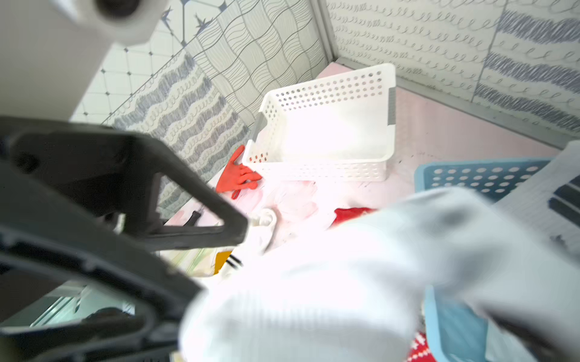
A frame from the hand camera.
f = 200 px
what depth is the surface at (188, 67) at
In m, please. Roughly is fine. 0.46 m.
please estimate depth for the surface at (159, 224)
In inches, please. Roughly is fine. 5 in.
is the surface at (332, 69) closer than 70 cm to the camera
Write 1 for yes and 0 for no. 1
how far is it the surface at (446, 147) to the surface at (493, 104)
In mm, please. 114 mm.
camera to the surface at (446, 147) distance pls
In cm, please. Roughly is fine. 35 cm.
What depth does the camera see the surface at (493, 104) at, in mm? 358 mm.
